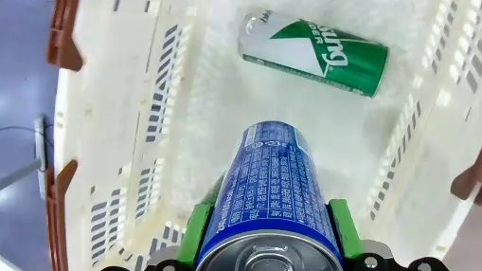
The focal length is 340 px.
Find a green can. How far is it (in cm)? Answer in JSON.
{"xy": [315, 53], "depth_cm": 29.2}
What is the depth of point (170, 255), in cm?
10.9
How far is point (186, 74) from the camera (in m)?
0.370
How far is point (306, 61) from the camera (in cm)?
29.7
